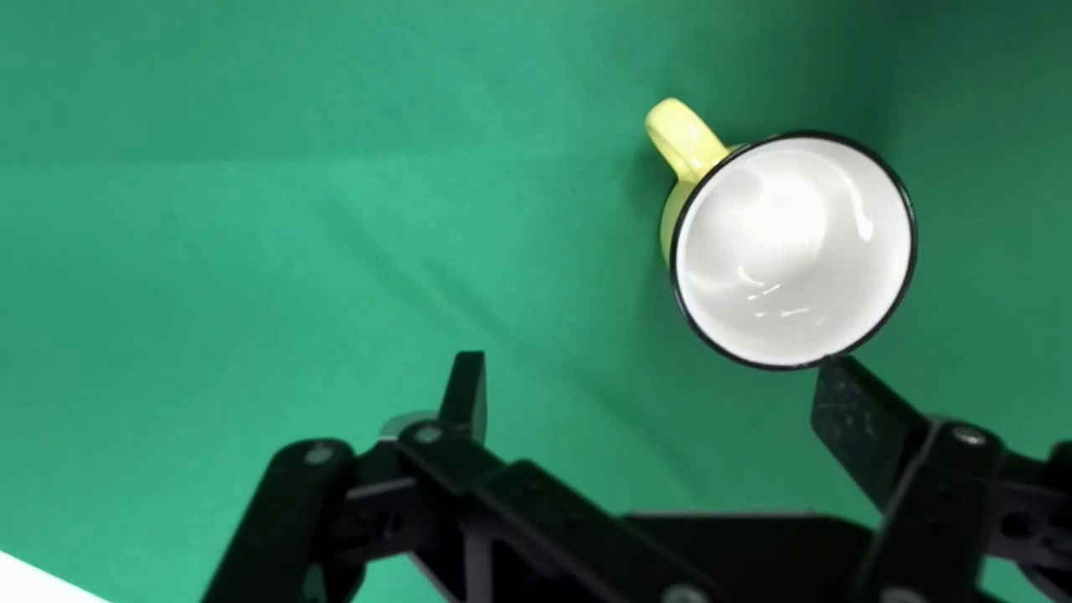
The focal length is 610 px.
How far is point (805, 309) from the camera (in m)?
0.278
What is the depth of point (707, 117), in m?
0.316
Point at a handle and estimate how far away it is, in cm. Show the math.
Position in the image: (690, 147)
Endpoints: (662, 156), (702, 121)
Span in the image = √((702 − 662)² + (156 − 121)²) = 53 px
Actual span ≈ 2.4 cm
Depth = focal length × actual span / span in the image = 610 × 2.4 / 53 = 27.6 cm
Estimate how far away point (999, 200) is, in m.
0.316
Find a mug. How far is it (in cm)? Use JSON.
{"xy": [787, 229], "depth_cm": 31.2}
